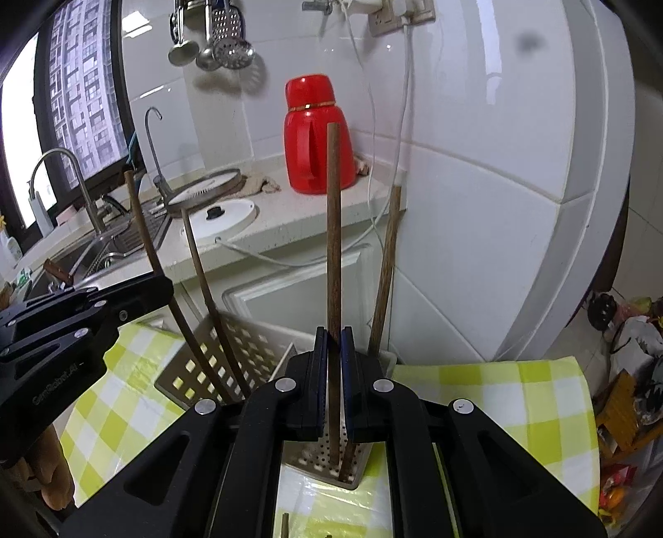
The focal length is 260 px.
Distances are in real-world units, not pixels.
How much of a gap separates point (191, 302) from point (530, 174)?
0.58 m

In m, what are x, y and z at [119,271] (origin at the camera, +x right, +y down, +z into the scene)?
(-0.415, -0.004, 0.368)

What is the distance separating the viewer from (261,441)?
0.05 m

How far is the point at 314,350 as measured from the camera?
0.322 feet

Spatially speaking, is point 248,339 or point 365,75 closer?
point 248,339

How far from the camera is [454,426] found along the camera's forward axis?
0.06 metres

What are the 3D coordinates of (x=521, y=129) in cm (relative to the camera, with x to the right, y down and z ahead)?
(20.7, -15.9, 19.0)

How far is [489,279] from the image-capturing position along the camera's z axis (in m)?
0.33

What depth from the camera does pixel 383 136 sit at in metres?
0.45

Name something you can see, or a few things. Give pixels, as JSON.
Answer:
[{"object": "basket", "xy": [381, 366]}]

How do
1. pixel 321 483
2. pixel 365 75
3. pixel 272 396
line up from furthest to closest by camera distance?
pixel 365 75, pixel 321 483, pixel 272 396

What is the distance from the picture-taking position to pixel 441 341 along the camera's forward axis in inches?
19.85

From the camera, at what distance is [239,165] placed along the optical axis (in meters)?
0.70

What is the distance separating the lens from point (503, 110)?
199mm

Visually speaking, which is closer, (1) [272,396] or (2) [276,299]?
(1) [272,396]

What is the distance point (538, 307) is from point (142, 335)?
0.71 meters

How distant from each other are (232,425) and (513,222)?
0.34m

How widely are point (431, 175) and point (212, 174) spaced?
0.58 meters
